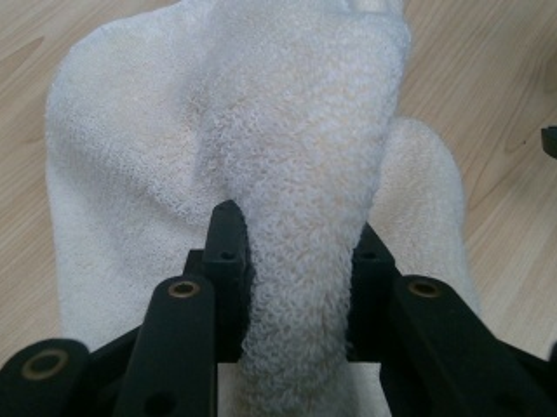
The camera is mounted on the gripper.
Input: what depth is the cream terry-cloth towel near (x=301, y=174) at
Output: 8.5 cm
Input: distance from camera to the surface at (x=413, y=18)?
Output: 27.4 cm
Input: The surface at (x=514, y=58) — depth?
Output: 27.5 cm
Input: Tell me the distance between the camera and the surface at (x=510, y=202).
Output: 24.2 cm
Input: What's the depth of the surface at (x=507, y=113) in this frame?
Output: 26.1 cm
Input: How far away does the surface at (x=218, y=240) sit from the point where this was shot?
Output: 8.3 cm
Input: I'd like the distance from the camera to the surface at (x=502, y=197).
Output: 24.3 cm
